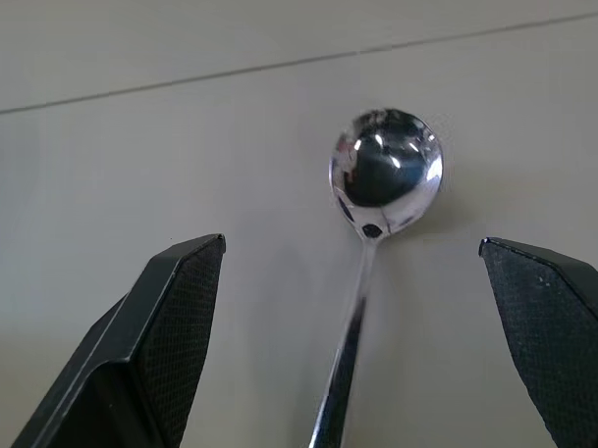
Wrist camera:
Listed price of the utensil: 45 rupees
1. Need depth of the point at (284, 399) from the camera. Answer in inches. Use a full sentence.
In this image, the depth of the point at (284, 399) is roughly 3.8 in.
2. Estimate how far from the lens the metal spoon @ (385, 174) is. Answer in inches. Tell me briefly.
The metal spoon @ (385, 174) sits 5.2 in from the camera.
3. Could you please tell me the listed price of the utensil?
45 rupees.
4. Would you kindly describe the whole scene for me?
A shiny metal spoon rests on a plain, pale surface, with its rounded end pointing away from the camera. Two dark gripper fingers reach in from the lower left and the right. A thin dark line runs across the surface near the top.
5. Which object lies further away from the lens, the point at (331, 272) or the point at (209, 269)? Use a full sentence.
Looking at the point at (331, 272) and the point at (209, 269), the one further back is the point at (331, 272).
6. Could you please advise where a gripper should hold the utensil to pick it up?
By its thin handle.
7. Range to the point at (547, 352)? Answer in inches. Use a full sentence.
Measured from the camera, the point at (547, 352) is 2.9 in away.
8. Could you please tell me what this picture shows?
It shows a shiny metal spoon lying on a pale, flat surface, with the dark fingers of a gripper on either side.
